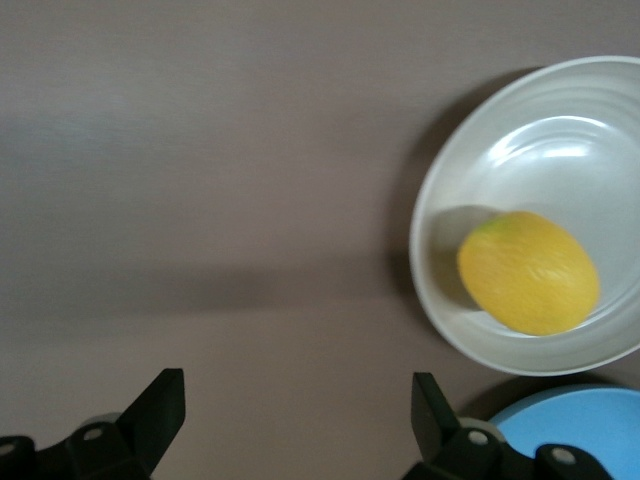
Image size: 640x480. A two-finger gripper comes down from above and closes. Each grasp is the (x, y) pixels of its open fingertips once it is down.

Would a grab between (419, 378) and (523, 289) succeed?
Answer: No

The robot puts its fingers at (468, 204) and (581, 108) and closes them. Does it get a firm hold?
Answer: No

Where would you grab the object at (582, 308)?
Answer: [[470, 321], [562, 209]]

